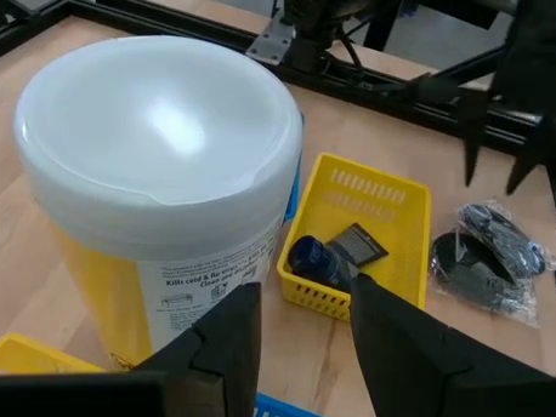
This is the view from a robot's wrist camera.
Quick check: width of the white cap? Tell me briefly.
The breadth of the white cap is about 0.094m.
The yellow basket @ (353, 194) from the white cap @ (157, 125), distance? Answer in a sentence.
The distance from the yellow basket @ (353, 194) to the white cap @ (157, 125) is 0.288m.
Is the yellow basket @ (353, 194) nearer the camera than the white cap, or is it the reverse? Answer in a sentence.
Of the two, the yellow basket @ (353, 194) and the white cap, the one nearest the camera is the white cap.
